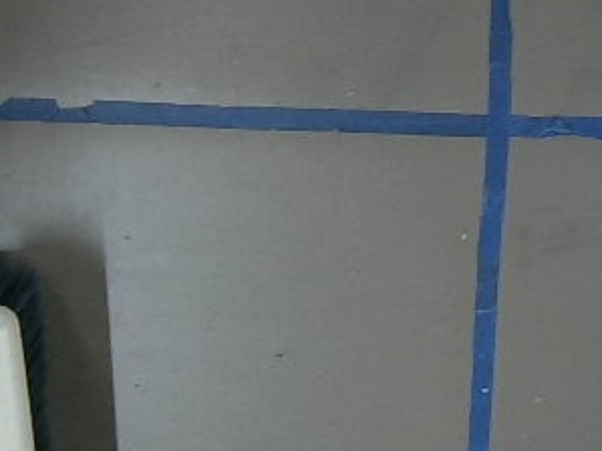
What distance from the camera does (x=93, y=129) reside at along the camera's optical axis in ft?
1.352

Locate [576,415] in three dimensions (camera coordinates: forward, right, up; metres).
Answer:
(0.425, 0.127, -0.088)

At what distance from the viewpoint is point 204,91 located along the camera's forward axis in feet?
1.326

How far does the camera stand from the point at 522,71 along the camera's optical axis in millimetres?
391

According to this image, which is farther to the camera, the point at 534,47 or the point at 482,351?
the point at 482,351

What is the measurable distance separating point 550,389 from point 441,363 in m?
0.051

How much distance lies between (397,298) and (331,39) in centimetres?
11.8

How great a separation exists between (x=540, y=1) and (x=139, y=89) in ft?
0.570

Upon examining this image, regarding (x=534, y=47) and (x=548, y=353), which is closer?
(x=534, y=47)

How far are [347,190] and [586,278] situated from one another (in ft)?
0.373

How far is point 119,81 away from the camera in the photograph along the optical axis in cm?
40.6

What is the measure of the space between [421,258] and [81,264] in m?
0.152

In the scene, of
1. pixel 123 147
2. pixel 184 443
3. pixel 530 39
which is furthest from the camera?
pixel 184 443

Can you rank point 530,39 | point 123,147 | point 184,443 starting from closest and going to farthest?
point 530,39 < point 123,147 < point 184,443

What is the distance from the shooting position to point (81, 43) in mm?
404

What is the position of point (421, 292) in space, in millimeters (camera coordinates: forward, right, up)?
(417, 54, -30)

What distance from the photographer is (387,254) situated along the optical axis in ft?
1.360

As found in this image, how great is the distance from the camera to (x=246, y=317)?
0.427m

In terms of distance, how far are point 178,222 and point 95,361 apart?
77 millimetres

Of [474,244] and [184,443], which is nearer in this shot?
[474,244]

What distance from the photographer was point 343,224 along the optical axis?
0.413 m

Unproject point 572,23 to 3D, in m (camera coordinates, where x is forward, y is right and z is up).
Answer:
(0.385, 0.114, 0.085)

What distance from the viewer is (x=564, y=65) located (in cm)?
38.9
